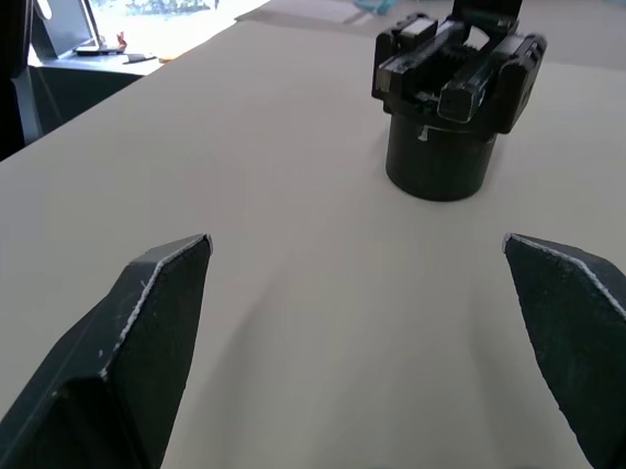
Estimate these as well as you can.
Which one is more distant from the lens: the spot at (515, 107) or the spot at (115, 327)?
the spot at (515, 107)
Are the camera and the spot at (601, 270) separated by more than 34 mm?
yes
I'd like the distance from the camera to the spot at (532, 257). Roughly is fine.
89 mm
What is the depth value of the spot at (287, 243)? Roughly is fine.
177 mm
